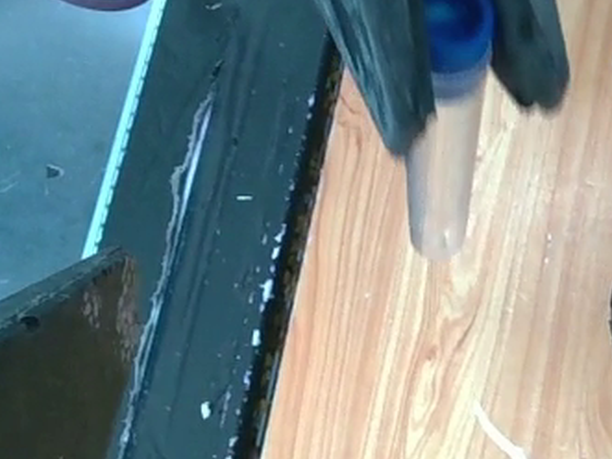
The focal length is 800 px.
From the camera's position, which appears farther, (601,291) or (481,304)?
(481,304)

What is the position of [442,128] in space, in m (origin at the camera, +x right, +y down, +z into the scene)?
(0.018, -0.013, 0.103)

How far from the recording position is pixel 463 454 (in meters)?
0.322

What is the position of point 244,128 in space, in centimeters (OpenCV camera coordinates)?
(-3.1, -5.3, 42.0)

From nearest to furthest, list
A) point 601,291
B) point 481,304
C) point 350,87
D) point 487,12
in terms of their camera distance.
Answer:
point 487,12
point 601,291
point 481,304
point 350,87

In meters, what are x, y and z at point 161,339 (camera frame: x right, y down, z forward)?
(-0.071, 0.055, 0.418)

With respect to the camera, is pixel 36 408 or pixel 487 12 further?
pixel 36 408

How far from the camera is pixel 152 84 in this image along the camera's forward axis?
0.463 m

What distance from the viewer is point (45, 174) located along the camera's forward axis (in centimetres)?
49.5

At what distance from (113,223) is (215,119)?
0.082 metres

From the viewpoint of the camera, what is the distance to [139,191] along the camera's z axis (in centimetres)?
44.8

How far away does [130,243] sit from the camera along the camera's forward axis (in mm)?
444

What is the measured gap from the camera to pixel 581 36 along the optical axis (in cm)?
33.1

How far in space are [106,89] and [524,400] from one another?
0.307m

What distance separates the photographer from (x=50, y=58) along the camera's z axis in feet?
1.706

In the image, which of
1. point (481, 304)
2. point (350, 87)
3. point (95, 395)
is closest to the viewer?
point (95, 395)

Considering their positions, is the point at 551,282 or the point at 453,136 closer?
the point at 453,136

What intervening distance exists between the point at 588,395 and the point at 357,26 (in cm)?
24.0

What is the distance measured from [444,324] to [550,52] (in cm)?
25.2

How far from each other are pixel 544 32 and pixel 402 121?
0.82 inches

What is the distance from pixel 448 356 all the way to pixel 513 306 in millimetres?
35

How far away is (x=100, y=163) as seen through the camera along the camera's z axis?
471 mm

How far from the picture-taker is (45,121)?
1.666 feet
